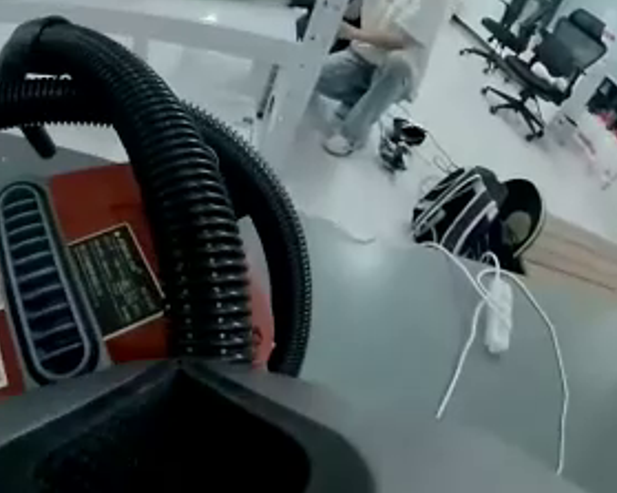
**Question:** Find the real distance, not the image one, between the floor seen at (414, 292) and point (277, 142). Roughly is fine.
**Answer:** roughly 47cm

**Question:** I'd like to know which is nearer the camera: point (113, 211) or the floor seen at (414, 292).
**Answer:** point (113, 211)

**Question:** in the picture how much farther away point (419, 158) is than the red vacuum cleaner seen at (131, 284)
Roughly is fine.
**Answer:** roughly 165cm

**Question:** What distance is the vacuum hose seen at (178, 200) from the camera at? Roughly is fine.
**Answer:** roughly 12cm

